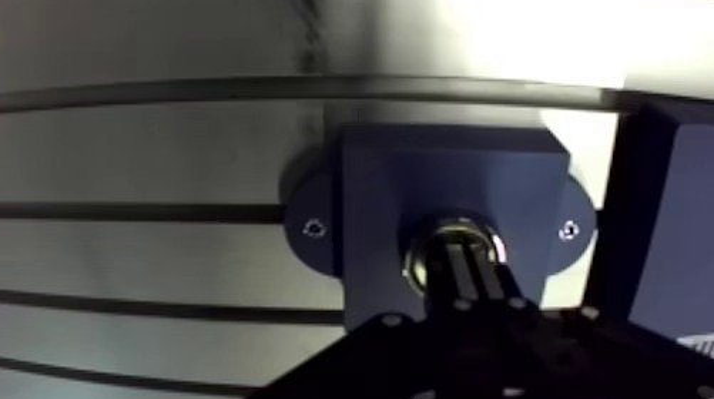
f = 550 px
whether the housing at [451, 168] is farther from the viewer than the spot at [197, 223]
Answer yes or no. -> No
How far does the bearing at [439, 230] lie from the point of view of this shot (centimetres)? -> 17.6 cm
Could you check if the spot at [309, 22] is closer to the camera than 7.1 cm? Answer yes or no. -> No
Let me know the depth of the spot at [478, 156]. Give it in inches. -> 6.7 in
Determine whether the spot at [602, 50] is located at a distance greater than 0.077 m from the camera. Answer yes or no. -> Yes
